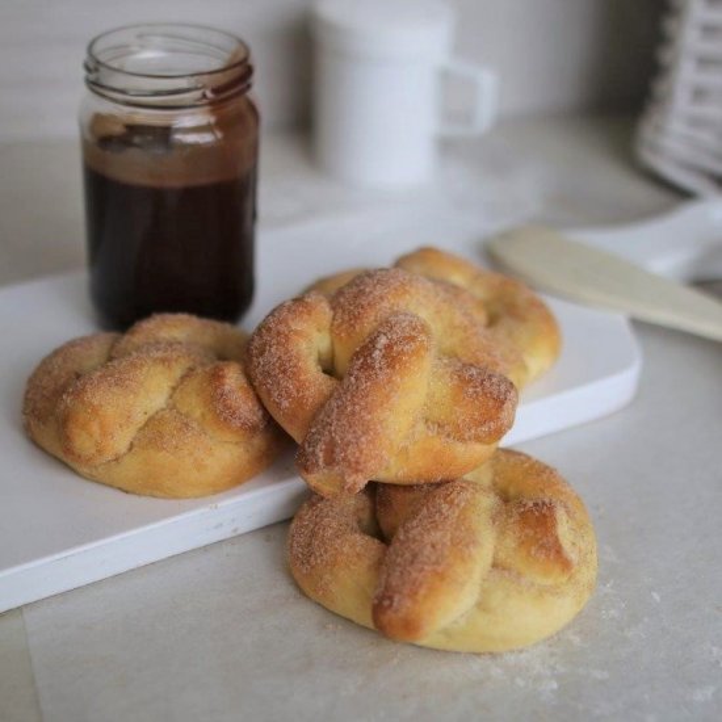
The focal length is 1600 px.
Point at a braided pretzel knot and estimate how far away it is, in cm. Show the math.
Pixel: (452, 558)
Edges: (292, 561), (594, 553)
Span in pixels = sqrt((594 - 292)^2 + (561 - 553)^2) = 302 px
Actual span: about 10.9 cm
Distance = focal length * actual span / span in pixels = 1600 * 10.9 / 302 = 57.7 cm
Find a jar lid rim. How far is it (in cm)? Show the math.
Pixel: (171, 26)
Edges: (87, 49), (250, 51)
Span in pixels = sqrt((250 - 87)^2 + (51 - 49)^2) = 163 px
Actual span: about 6.9 cm
Distance = focal length * actual span / span in pixels = 1600 * 6.9 / 163 = 67.7 cm
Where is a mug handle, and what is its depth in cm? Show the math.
Pixel: (479, 100)
Edges: (471, 134), (474, 64)
Span in pixels = sqrt((474 - 471)^2 + (134 - 64)^2) = 70 px
Actual span: about 3.8 cm
Distance = focal length * actual span / span in pixels = 1600 * 3.8 / 70 = 86.9 cm
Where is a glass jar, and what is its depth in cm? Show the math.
Pixel: (169, 173)
Edges: (169, 24), (169, 310)
Span in pixels = 310 - 24 = 286 px
Actual span: about 12.1 cm
Distance = focal length * actual span / span in pixels = 1600 * 12.1 / 286 = 67.7 cm
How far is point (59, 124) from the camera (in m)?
0.908
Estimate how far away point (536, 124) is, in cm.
101.0
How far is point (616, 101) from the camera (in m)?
1.038
